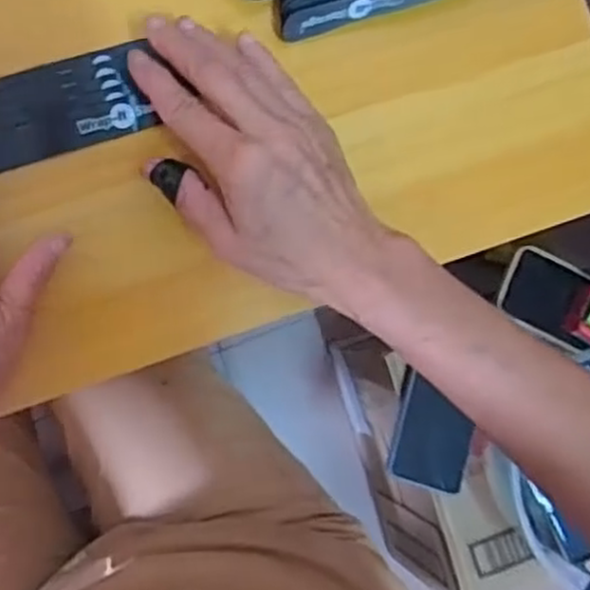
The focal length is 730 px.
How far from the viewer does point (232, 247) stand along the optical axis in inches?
13.67

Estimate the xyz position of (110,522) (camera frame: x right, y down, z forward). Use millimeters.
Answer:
(-125, 151, 485)

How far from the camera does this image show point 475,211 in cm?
47.2

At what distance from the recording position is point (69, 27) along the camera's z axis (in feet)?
1.269

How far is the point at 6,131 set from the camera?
1.171ft

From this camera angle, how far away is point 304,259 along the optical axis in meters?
0.342

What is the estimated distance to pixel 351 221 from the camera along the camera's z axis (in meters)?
0.349

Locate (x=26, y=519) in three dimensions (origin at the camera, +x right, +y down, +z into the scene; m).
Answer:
(-0.166, 0.137, 0.437)

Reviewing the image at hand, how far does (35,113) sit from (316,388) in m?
0.693

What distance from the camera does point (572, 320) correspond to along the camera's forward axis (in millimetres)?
806

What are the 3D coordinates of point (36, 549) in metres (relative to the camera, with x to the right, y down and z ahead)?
(-0.160, 0.156, 0.439)

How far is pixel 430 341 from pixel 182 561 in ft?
0.604

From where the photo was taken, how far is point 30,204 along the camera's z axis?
1.196 feet

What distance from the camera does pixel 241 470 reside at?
0.472 meters

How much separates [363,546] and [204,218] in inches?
10.21

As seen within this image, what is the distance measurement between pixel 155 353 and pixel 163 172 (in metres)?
0.099
